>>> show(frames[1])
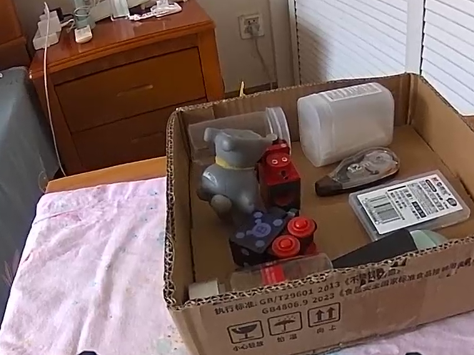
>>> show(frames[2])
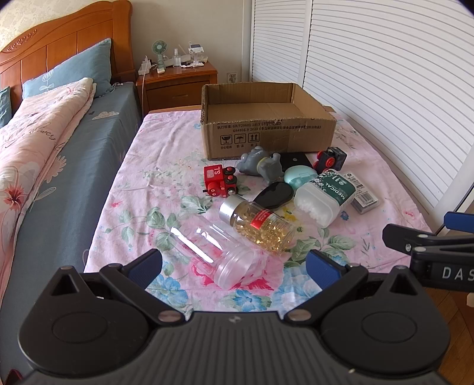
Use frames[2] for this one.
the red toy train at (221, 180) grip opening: 49 mm
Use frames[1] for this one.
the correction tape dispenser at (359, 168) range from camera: 401 mm
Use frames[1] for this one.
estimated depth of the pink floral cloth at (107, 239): 414 mm
